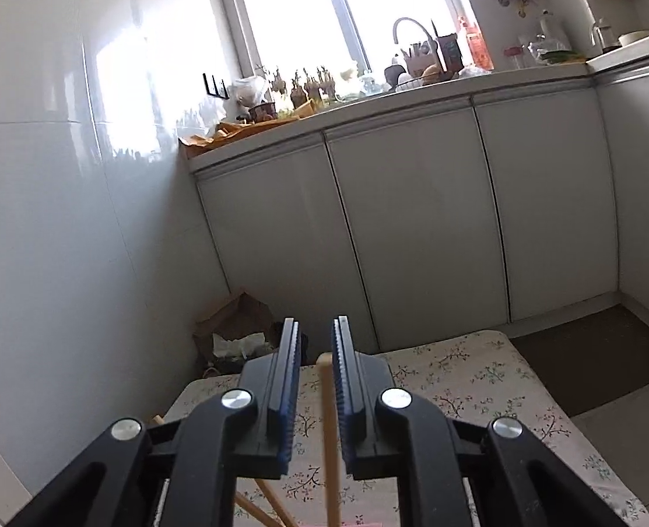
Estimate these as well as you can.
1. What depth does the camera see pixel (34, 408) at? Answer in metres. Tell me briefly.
Around 0.373 m.
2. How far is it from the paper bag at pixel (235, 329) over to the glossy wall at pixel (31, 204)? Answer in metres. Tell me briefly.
Close to 0.552 m.
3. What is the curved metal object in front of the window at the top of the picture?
A kitchen tap
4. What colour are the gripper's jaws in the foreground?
The gripper's jaws are black.
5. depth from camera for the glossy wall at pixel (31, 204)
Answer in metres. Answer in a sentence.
I'd estimate 0.438 m.
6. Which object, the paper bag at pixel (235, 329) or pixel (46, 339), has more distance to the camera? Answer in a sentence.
The paper bag at pixel (235, 329) is further.
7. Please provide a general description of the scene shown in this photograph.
The photograph shows a kitchen viewed from a low angle, with a row of plain cabinets beneath a countertop and a bright window above. Various items stand along the countertop, and a glossy tiled wall rises on the left. In the foreground, two dark gripper jaws extend over a surface covered with a floral-patterned cloth.
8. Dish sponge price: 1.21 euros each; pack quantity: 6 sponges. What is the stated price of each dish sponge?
The stated price of each dish sponge is 1.21 euros.
